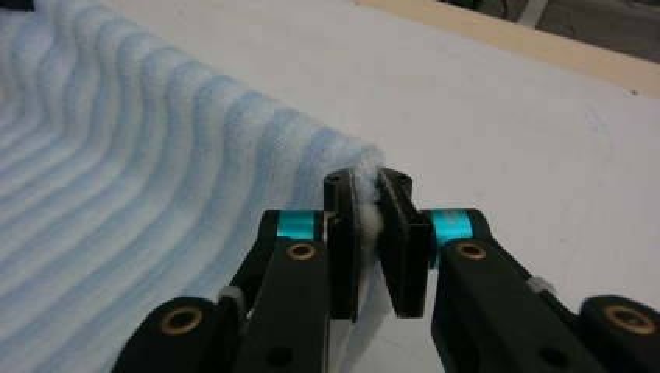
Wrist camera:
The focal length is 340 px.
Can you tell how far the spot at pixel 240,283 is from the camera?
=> 6.7 cm
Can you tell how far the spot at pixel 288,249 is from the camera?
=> 6.8 cm
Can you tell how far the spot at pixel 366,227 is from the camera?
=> 9.5 cm
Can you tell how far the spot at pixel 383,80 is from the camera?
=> 21.6 cm
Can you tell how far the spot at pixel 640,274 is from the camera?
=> 13.5 cm
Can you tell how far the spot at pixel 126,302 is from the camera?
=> 12.5 cm
